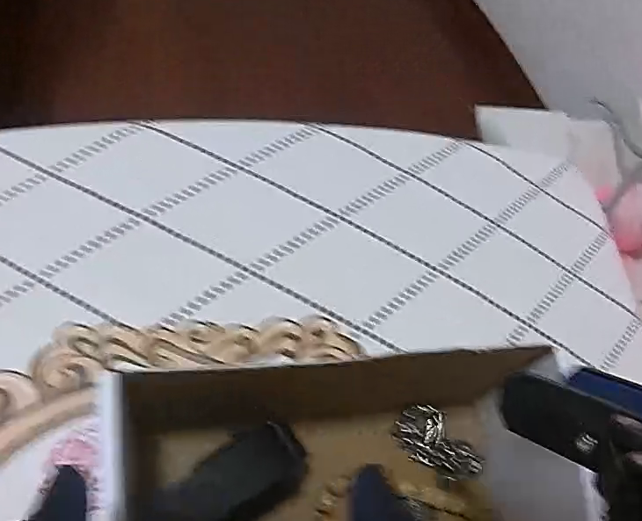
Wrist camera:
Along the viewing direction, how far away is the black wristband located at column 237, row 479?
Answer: About 0.163 m
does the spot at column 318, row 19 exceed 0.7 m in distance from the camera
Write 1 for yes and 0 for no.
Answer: 1
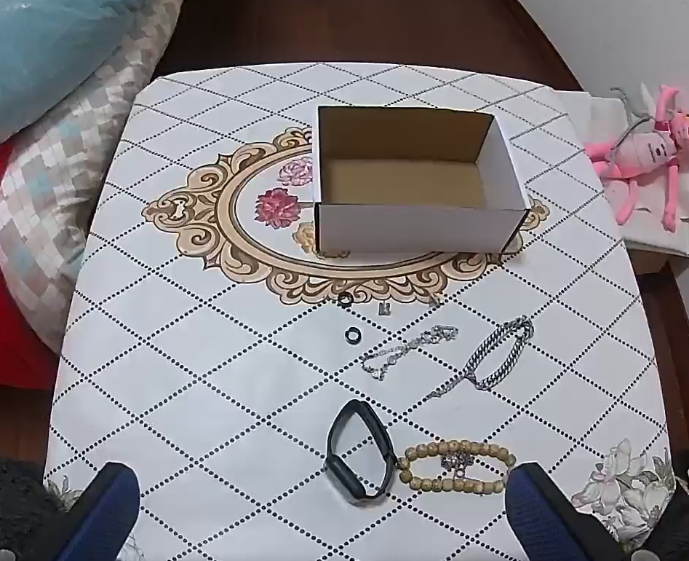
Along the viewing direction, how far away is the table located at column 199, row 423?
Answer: About 0.314 m
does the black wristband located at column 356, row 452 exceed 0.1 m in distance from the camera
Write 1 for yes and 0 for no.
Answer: 1
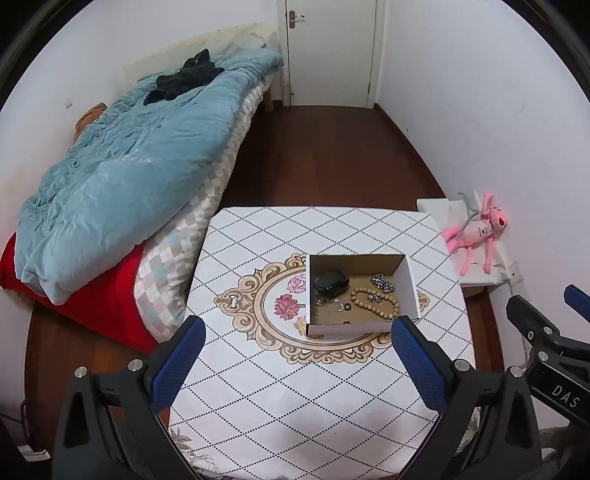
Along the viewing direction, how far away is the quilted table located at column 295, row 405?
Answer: About 0.289 m
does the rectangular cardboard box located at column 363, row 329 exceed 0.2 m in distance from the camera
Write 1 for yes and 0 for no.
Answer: 1
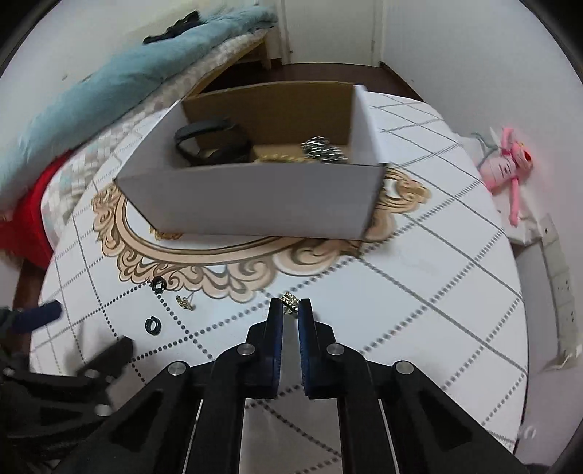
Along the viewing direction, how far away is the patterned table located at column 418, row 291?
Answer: About 0.131 m
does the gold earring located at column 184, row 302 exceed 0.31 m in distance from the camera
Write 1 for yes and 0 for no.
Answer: 0
